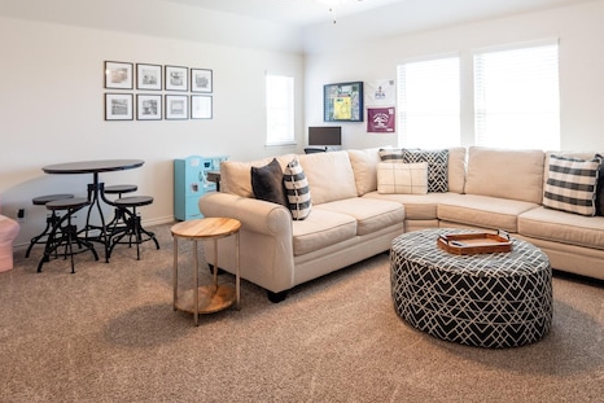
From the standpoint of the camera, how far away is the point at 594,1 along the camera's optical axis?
3.95m

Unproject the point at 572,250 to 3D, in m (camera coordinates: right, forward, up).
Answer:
(2.08, 3.22, -0.37)

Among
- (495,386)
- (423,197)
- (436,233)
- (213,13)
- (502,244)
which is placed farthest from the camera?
(213,13)

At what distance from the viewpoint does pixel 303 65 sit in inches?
272

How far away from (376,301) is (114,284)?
2092 mm

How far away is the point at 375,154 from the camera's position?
480 cm

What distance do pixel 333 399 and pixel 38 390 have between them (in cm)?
143

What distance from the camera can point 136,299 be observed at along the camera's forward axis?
310 cm

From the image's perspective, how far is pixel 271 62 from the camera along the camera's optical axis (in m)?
6.47

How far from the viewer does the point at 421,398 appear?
77.7 inches

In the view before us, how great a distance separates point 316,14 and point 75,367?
5.15 m

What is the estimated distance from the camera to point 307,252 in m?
3.10

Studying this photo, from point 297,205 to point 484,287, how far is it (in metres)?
1.54

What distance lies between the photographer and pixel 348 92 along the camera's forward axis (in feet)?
20.5

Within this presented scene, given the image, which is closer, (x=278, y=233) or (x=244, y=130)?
(x=278, y=233)

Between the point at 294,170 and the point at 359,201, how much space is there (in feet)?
3.35

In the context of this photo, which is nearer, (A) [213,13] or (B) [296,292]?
(B) [296,292]

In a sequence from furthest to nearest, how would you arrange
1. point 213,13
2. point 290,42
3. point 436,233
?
1. point 290,42
2. point 213,13
3. point 436,233

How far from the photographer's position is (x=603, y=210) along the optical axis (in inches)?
130

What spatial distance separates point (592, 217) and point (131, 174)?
4.81 meters

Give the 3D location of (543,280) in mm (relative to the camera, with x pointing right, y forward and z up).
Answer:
(1371, 2381, -444)

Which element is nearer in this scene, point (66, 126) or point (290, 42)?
point (66, 126)

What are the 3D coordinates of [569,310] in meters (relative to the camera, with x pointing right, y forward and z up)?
(1.79, 2.82, -0.72)
